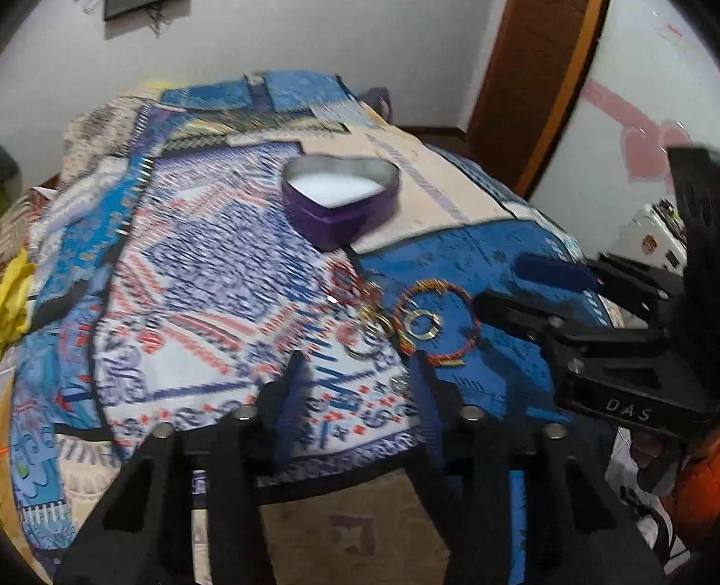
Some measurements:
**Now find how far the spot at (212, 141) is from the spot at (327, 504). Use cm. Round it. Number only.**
35

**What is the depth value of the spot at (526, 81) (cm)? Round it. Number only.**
121

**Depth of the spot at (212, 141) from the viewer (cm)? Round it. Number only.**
26

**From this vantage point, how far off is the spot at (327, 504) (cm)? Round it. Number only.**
9

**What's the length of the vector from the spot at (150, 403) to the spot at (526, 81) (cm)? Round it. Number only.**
212

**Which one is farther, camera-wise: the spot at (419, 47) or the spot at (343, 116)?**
spot at (419, 47)

